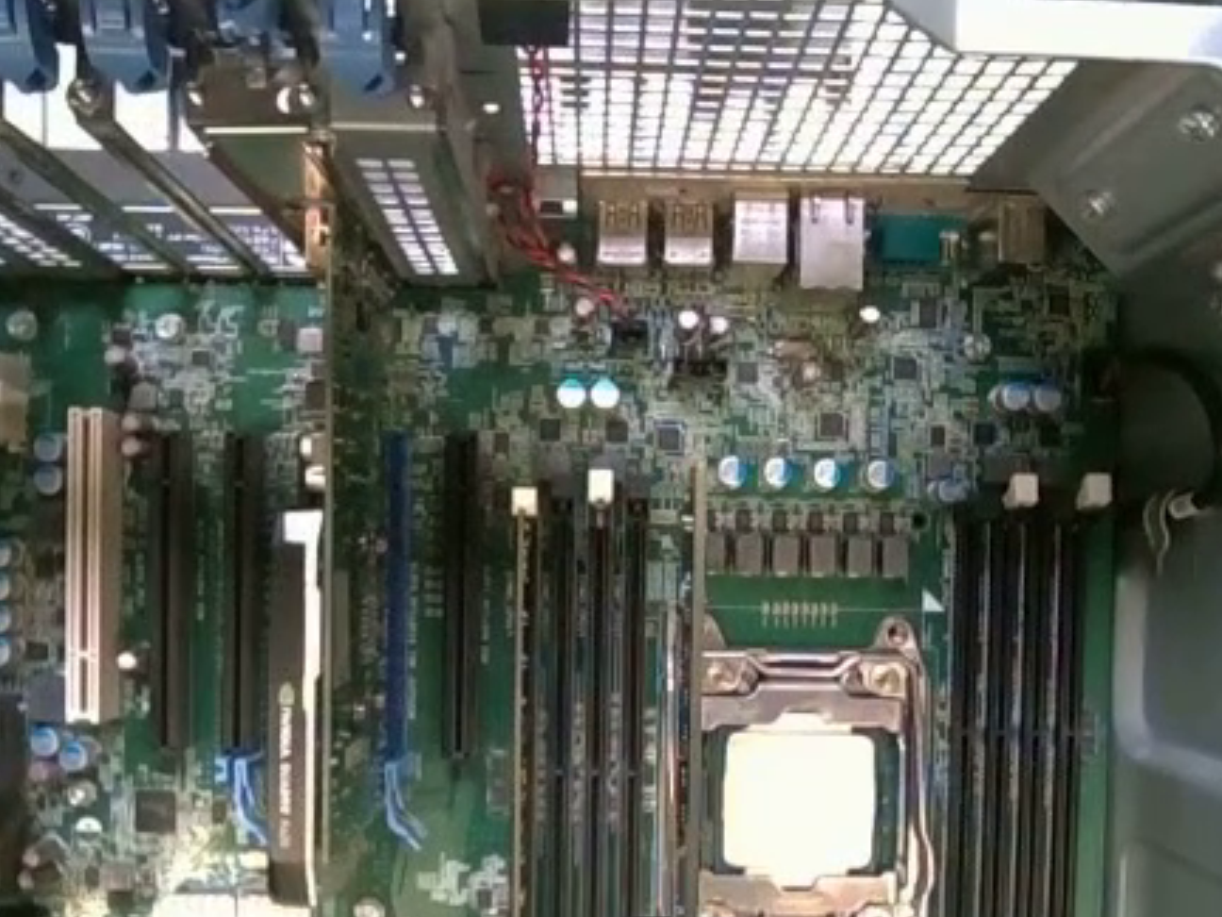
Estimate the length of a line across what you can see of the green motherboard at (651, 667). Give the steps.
Actual size ≈ 30.4 cm
Endpoints: (32, 738), (1103, 616)
Size in the image = √((1103 − 32)² + (738 − 616)²) = 1078 px
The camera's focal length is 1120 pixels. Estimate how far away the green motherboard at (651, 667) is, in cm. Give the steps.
Depth = focal length × actual size ÷ size in the image = 1120 × 30.4 ÷ 1078 = 31.6 cm
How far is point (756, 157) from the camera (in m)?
0.268
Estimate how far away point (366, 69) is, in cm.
19.6
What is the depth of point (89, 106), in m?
0.204
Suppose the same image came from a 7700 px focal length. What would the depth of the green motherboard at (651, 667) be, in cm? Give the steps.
Depth = focal length × actual size ÷ size in the image = 7700 × 30.4 ÷ 1078 = 217.1 cm
